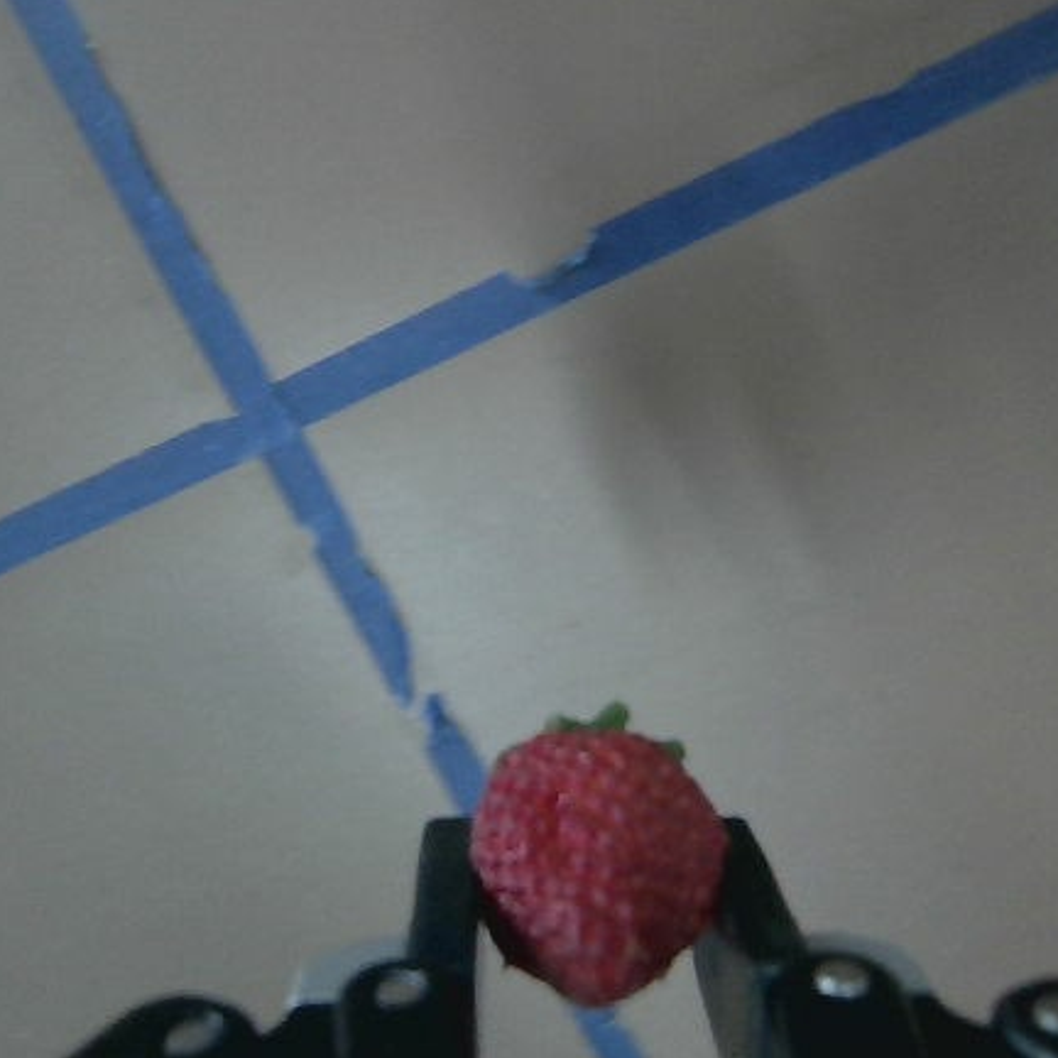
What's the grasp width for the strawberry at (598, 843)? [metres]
0.03 metres
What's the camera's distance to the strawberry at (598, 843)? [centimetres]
13 centimetres
